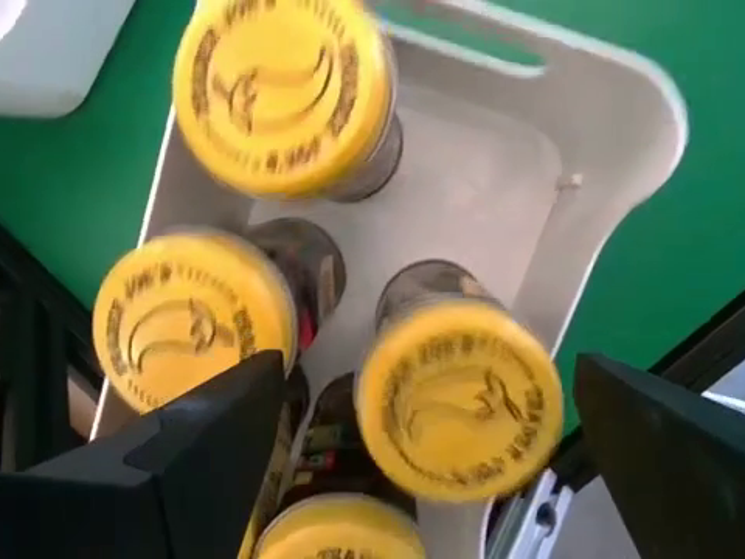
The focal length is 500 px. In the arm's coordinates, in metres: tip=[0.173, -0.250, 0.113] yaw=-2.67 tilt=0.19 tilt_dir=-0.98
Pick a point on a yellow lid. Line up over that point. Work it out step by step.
Yellow lid: at (281, 69)
Where the gripper would land: (414, 372)
Offset right in the picture ≈ -0.028 m
Offset up in the picture ≈ 0.064 m
Picture right, in the arm's axes = (cos(yaw), sin(yaw)) = (cos(-2.67), sin(-2.67)) = (-0.891, -0.454)
Picture up, in the arm's axes = (-sin(yaw), cos(yaw)) = (0.454, -0.891)
Move = offset right × picture right + offset up × picture up = -0.028 × (-0.891, -0.454) + 0.064 × (0.454, -0.891) = (0.054, -0.044) m
Goal = tip + move = (0.173, -0.250) + (0.054, -0.044) = (0.227, -0.294) m
Length of the move = √(0.054² + (-0.044)²) = 0.070 m
Lined up already (within 0.02 m)? 0.070 ≥ 0.02, so no
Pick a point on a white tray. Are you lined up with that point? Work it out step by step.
White tray: at (544, 146)
Where the gripper would land: (414, 372)
Offset right in the picture ≈ 0.060 m
Offset up in the picture ≈ 0.059 m
Picture right, in the arm's axes = (cos(yaw), sin(yaw)) = (cos(-2.67), sin(-2.67)) = (-0.891, -0.454)
Picture up, in the arm's axes = (-sin(yaw), cos(yaw)) = (0.454, -0.891)
Move = offset right × picture right + offset up × picture up = 0.060 × (-0.891, -0.454) + 0.059 × (0.454, -0.891) = (-0.027, -0.080) m
Goal = tip + move = (0.173, -0.250) + (-0.027, -0.080) = (0.146, -0.330) m
Length of the move = √((-0.027)² + (-0.080)²) = 0.084 m
Lined up (within 0.02 m)? 0.084 ≥ 0.02, so no
